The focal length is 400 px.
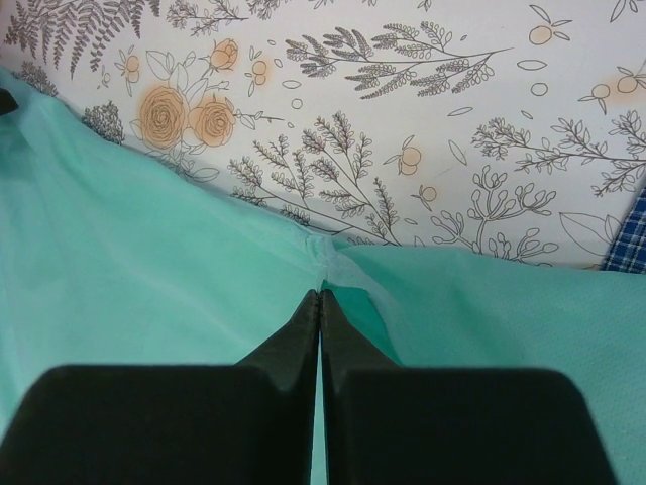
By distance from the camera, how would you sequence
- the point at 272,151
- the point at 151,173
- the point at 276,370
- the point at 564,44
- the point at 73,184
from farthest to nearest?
the point at 73,184, the point at 151,173, the point at 272,151, the point at 564,44, the point at 276,370

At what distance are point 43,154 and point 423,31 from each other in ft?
0.88

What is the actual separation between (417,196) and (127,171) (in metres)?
0.18

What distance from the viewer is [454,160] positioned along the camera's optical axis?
185mm

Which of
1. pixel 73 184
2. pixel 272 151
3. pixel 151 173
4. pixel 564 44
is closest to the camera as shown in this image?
pixel 564 44

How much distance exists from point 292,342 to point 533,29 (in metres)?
0.17

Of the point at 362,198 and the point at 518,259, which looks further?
the point at 362,198

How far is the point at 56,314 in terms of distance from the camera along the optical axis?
28.9cm

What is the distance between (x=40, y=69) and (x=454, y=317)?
334mm

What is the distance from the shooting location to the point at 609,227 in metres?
0.16

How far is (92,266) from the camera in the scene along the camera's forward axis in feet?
0.90

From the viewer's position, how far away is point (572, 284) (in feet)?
0.54

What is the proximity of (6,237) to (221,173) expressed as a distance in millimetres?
199

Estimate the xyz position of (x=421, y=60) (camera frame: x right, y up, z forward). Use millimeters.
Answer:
(47, 89, 188)

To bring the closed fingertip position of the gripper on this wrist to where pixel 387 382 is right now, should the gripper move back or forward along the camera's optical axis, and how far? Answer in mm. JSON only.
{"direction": "back", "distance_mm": 116}

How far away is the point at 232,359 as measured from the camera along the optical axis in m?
0.24

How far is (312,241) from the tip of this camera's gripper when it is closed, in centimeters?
6.1

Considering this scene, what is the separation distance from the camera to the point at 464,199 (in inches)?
7.27

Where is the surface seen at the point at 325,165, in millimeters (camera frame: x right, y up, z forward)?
(1, 43, 210)

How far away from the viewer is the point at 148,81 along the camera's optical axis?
9.92 inches

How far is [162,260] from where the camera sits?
0.25 meters

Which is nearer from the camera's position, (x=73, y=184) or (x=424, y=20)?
(x=424, y=20)

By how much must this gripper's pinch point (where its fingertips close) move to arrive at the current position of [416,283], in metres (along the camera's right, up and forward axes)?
(0.046, 0.002, 0.042)

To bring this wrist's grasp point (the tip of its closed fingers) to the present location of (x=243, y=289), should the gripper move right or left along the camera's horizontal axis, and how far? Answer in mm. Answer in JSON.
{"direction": "left", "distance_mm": 45}

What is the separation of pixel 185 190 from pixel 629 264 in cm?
22.6

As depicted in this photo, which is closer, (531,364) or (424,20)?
(531,364)

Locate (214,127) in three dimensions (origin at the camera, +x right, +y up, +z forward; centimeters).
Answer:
(-6.5, 7.1, 23.5)
